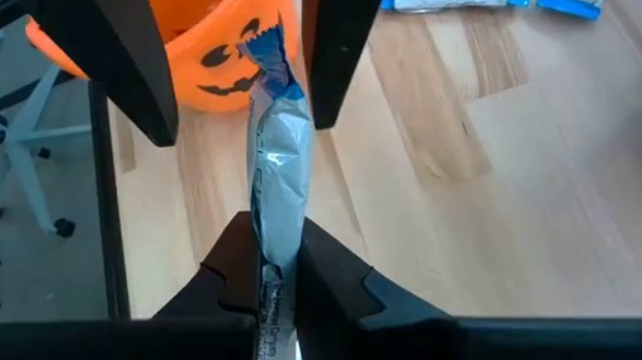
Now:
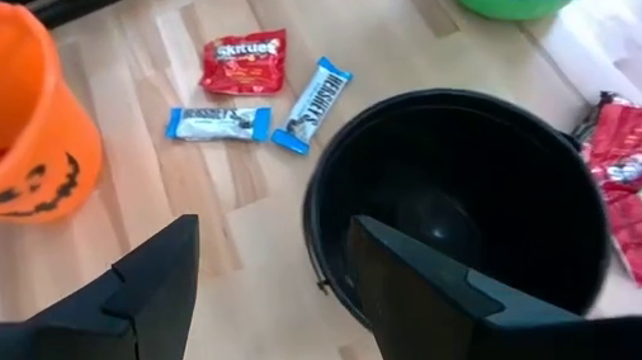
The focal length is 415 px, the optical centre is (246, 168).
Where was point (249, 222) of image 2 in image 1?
[499, 115]
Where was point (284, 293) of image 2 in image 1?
[557, 208]
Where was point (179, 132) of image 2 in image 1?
[398, 2]
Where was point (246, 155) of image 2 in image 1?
[494, 29]
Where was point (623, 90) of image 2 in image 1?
out of view
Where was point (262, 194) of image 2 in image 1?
[518, 79]
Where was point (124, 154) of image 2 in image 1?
hidden
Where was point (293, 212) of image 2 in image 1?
[570, 102]
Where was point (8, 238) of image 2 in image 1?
[190, 127]
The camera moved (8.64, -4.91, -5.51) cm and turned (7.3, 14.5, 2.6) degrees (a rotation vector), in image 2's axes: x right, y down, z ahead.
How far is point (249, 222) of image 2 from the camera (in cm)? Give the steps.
Same point in image 1: (499, 115)
Lens distortion: small
With the camera's turn undone = (499, 115) rotated by (-7.3, -14.5, -2.6) degrees = (369, 163)
Parallax in x = 369 − 249 = 120 px
Pixels from centre = 369 − 246 = 123 px
Depth = (focal length × move right − pixels from centre × move ahead) / parallax = (415 × 8.64 − 123 × (-5.51)) / 120 = (3585.6 − (-677.73)) / 120 = 4263.33 / 120 = 35.5 cm
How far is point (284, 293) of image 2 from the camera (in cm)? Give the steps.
Same point in image 1: (557, 208)
Lens distortion: small
With the camera's turn undone = (557, 208) rotated by (-7.3, -14.5, -2.6) degrees = (423, 243)
Parallax in x = 423 − 284 = 139 px
Pixels from centre = 423 − 246 = 177 px
Depth = (focal length × move right − pixels from centre × move ahead) / parallax = (415 × 8.64 − 177 × (-5.51)) / 139 = (3585.6 − (-975.27)) / 139 = 4560.87 / 139 = 32.8 cm
